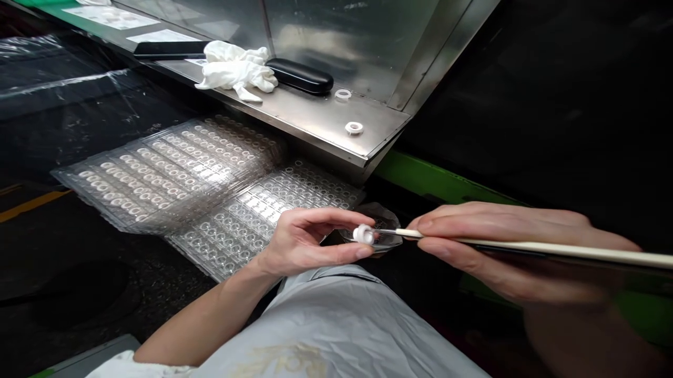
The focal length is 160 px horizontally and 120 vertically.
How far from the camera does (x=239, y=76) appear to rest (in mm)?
249

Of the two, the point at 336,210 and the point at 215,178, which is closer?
the point at 336,210

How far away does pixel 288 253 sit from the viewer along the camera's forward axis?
149 millimetres

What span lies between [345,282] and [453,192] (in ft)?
1.673

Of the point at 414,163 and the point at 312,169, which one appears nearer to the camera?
the point at 414,163

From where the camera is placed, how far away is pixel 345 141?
231 millimetres

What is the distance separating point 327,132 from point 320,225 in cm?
17.1

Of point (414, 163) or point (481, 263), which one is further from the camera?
point (414, 163)

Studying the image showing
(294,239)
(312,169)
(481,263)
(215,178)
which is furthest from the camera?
(312,169)

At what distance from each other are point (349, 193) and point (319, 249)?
17.66 inches

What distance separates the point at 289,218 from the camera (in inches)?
5.98

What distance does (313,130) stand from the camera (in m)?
0.239

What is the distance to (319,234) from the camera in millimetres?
200

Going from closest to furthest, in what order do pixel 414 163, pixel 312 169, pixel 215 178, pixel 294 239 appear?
pixel 294 239
pixel 215 178
pixel 414 163
pixel 312 169

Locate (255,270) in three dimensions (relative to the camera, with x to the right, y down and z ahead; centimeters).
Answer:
(-8.2, 11.1, 17.1)

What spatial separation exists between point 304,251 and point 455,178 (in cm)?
54.7

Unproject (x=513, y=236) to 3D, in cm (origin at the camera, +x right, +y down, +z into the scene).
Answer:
(8.8, 3.0, 8.0)

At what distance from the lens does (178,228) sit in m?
0.456

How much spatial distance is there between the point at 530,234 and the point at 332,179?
536 millimetres

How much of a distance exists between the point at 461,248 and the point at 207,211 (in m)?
0.610

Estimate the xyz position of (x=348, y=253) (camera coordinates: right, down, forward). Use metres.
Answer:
(0.012, 0.068, 0.134)

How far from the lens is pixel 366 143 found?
0.758ft

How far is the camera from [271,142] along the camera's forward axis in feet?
1.793
